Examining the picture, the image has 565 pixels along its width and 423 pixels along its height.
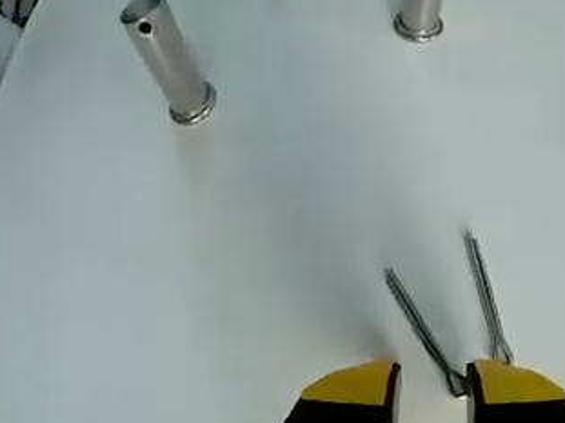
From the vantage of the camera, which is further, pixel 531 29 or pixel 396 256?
pixel 531 29

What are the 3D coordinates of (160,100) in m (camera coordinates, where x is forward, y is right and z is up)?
(0.197, -0.070, 0.057)

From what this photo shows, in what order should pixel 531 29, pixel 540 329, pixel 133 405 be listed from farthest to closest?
pixel 531 29, pixel 133 405, pixel 540 329

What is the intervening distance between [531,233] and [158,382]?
6.44 inches

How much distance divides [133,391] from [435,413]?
0.396 feet

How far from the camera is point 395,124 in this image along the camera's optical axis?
16.1 cm

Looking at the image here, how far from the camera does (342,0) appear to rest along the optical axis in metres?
0.20

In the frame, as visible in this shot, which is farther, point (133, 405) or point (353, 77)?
point (353, 77)

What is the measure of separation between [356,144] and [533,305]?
9.9cm

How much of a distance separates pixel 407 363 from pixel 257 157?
4.13 inches

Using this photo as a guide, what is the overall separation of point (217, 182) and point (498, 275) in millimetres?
123

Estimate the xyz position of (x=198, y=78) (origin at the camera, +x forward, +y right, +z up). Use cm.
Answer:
(16.7, -4.1, 5.8)

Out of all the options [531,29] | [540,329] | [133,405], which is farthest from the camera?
[531,29]

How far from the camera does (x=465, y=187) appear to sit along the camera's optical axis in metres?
0.14

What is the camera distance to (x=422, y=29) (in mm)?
172

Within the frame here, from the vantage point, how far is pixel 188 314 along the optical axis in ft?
0.49

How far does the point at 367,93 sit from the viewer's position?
17.0cm

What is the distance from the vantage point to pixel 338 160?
0.16 meters

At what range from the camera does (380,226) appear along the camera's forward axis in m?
0.14

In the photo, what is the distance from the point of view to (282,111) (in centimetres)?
17.6

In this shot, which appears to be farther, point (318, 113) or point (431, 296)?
point (318, 113)

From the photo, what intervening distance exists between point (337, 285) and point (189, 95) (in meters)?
0.10

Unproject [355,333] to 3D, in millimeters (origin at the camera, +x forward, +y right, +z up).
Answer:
(133, 24, -44)
